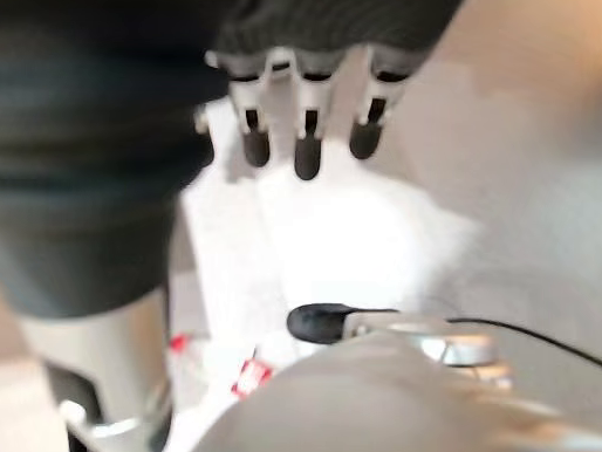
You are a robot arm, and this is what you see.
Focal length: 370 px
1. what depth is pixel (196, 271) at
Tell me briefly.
Pixel (196, 271) appears at a camera distance of 0.650 m.
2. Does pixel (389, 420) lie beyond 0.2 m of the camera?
no
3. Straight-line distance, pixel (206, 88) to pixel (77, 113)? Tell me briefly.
Pixel (77, 113) lies at a distance from pixel (206, 88) of about 0.023 m.
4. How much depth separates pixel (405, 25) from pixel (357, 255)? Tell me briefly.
Taking pixel (405, 25) as the reference, pixel (357, 255) is farther away by 0.549 m.
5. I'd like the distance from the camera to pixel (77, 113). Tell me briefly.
Measured from the camera, pixel (77, 113) is 0.054 m away.
